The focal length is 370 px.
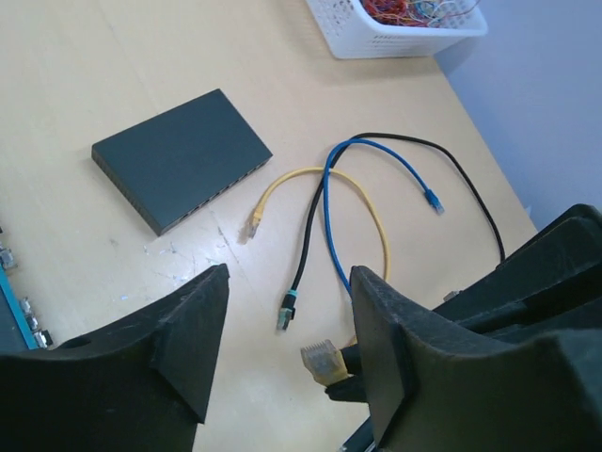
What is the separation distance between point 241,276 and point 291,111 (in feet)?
0.796

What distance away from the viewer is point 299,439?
36.2 cm

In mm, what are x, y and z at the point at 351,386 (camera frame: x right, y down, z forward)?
(20, 65, 153)

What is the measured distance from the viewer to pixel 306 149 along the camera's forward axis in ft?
1.609

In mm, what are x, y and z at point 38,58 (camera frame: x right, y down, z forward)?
(-258, -168, 354)

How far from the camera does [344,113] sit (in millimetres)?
552

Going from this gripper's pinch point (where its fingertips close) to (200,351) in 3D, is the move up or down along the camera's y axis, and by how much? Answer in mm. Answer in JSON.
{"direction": "down", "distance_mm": 20}

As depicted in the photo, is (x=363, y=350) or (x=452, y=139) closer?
(x=363, y=350)

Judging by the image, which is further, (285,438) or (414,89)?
(414,89)

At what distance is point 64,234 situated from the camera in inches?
12.49

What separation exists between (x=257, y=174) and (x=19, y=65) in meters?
0.249

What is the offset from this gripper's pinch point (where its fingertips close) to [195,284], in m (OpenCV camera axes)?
(-0.029, 0.001, -0.031)

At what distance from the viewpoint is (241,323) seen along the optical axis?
1.215 feet

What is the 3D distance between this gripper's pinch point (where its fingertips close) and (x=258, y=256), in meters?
0.259

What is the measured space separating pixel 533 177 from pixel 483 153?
119 millimetres

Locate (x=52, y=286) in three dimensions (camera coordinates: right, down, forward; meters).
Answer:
(-0.207, 0.046, 0.300)

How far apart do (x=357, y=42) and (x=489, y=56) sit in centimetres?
33.5

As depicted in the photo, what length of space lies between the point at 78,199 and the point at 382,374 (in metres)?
0.334

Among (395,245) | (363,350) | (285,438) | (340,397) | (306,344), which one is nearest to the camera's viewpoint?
(363,350)

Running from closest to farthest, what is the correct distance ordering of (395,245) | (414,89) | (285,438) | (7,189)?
(7,189) → (285,438) → (395,245) → (414,89)

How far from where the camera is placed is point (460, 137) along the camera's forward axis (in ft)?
2.275

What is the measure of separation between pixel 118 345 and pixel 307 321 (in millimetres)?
348

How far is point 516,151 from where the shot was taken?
2.421 feet

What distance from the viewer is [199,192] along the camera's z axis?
36.8cm

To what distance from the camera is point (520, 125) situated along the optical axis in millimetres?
715

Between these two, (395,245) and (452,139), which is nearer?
(395,245)

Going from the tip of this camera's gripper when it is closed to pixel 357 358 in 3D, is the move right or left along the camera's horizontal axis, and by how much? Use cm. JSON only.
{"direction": "right", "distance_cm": 2.9}
